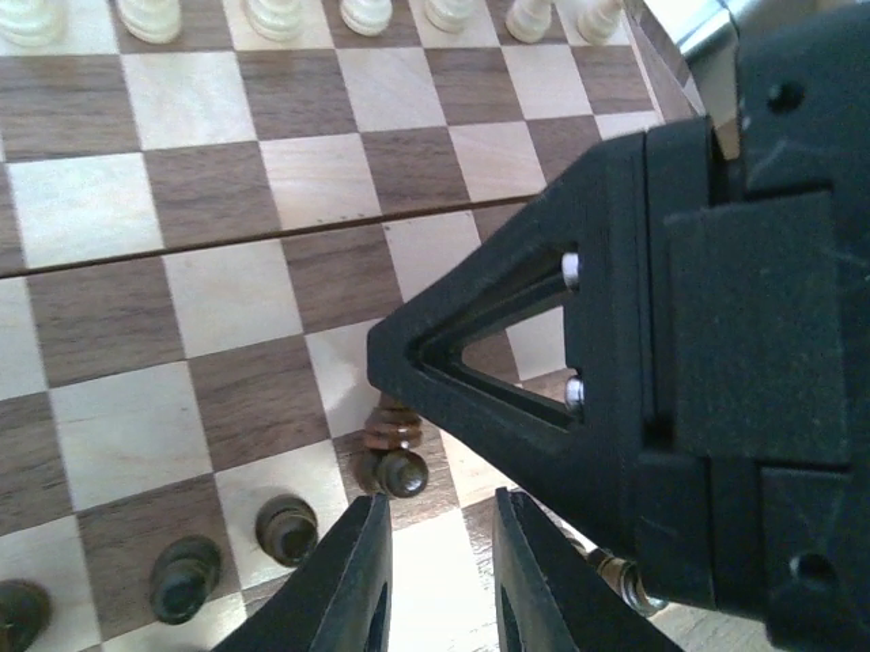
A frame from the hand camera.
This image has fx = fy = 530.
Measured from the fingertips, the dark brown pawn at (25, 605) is 9.3 centimetres away.
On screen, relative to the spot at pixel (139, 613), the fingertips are higher.
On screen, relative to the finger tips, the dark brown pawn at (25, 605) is lower.
